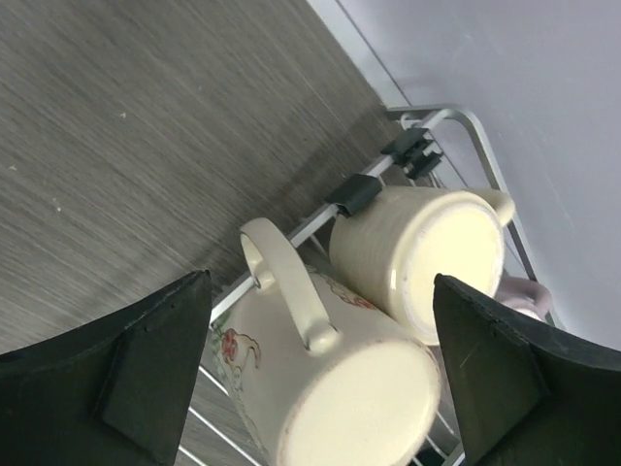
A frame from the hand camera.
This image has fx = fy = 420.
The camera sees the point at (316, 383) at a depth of 7.4 inches.
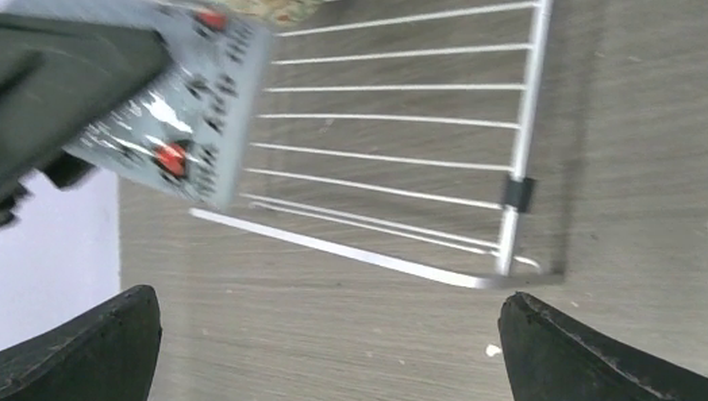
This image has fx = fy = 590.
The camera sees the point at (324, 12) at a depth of 20.9 inches.
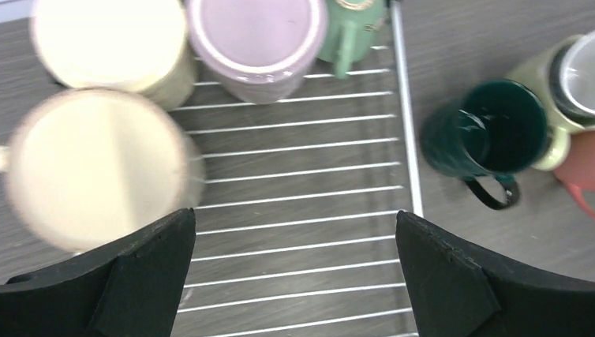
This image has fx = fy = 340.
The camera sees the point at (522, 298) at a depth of 2.5 inches.
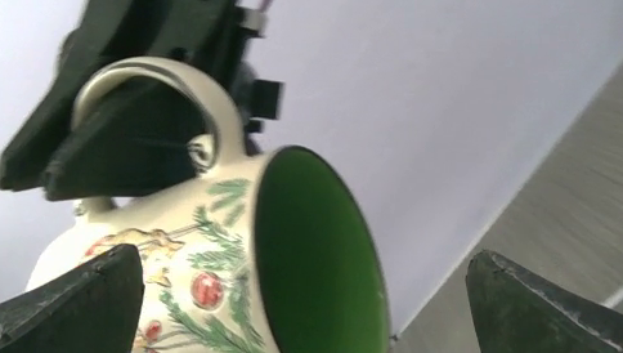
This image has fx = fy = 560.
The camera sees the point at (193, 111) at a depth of 10.0 inches.
